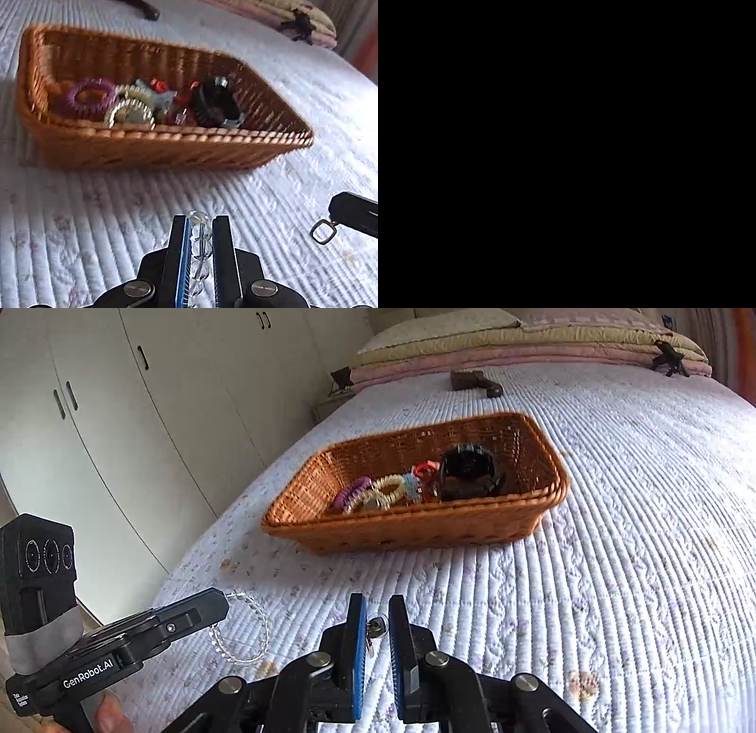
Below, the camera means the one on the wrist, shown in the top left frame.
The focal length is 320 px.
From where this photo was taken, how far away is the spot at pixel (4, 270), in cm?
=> Roughly 16.6 centimeters
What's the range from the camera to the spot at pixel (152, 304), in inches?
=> Roughly 3.1 inches
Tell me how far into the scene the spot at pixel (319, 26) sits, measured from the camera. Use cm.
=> Roughly 146.7 centimeters
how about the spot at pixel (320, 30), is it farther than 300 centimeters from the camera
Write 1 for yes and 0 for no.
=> 0
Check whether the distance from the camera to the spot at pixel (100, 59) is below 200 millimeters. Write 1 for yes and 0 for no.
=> 0
